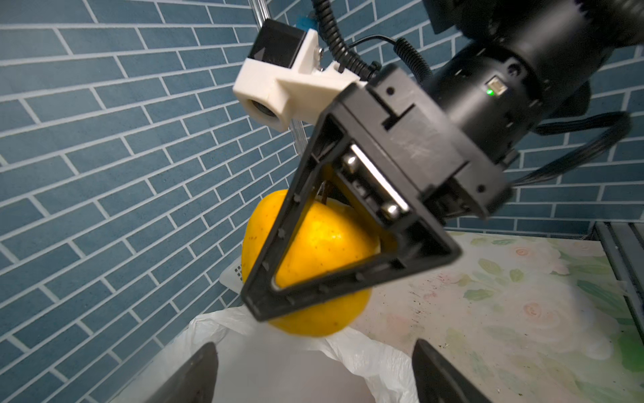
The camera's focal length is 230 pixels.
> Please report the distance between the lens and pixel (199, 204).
564 mm.
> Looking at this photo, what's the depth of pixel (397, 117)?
84 mm.
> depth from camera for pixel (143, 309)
482 mm.
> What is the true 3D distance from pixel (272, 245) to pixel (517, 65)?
121 mm.
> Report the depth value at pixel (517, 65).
89 mm.
